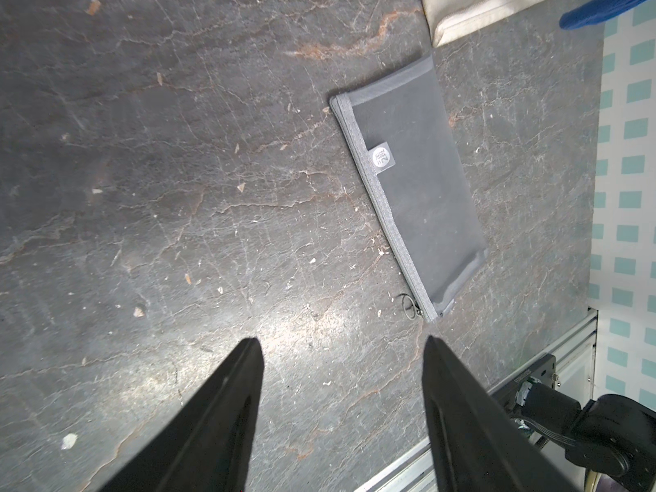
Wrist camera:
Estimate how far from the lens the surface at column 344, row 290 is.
24.3 centimetres.
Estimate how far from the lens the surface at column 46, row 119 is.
14.4 centimetres.
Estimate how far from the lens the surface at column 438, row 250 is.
28.9 centimetres.
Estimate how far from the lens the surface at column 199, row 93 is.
17.5 centimetres.
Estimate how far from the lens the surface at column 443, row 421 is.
7.7 centimetres.
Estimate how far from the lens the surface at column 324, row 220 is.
22.7 centimetres.
